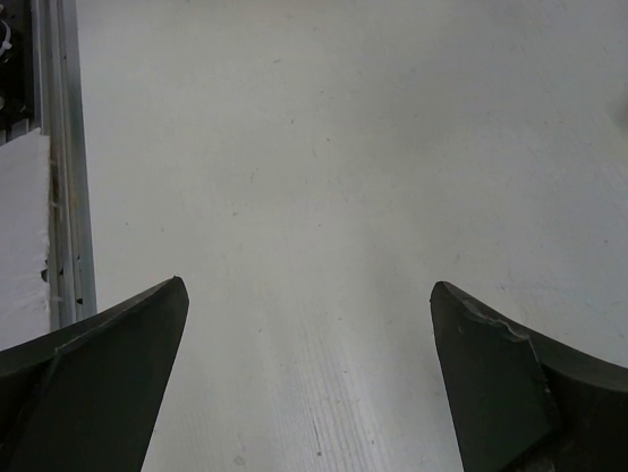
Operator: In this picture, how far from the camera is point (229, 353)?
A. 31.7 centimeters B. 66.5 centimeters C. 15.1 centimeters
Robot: A
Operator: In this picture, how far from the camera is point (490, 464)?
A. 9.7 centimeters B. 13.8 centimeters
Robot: A
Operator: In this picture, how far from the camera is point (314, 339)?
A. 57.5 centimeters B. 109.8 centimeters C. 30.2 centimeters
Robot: C
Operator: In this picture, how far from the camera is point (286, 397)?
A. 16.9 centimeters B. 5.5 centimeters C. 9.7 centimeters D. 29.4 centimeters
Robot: D
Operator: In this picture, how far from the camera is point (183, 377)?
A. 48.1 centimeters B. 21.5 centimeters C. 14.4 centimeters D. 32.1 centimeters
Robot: D
